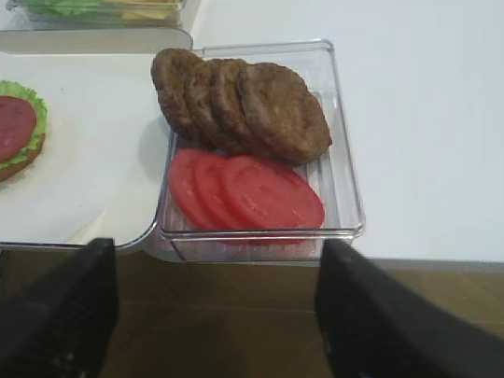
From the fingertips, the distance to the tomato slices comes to 193 mm.
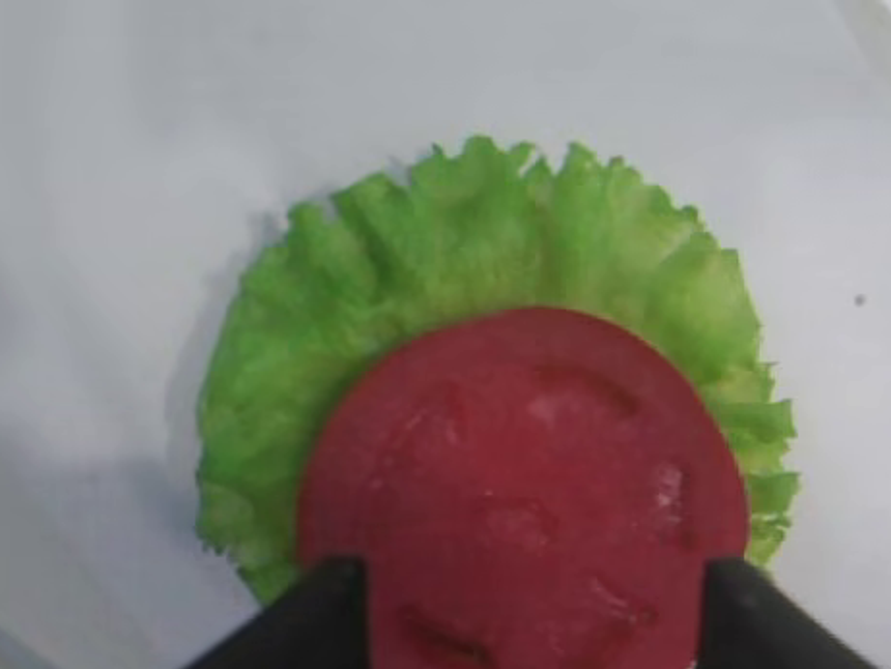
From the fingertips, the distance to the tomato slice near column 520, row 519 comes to 51 mm.
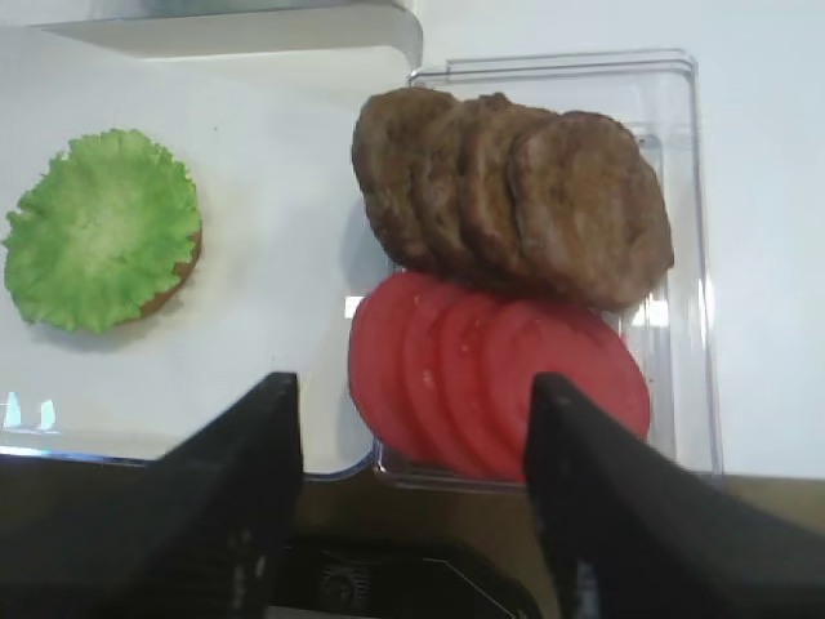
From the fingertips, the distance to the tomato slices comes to 134 mm.
